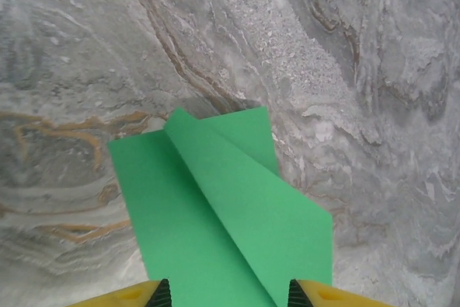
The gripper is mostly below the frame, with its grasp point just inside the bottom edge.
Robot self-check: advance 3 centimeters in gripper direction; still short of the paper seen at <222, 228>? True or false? True.
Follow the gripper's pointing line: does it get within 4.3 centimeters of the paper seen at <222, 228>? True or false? True.
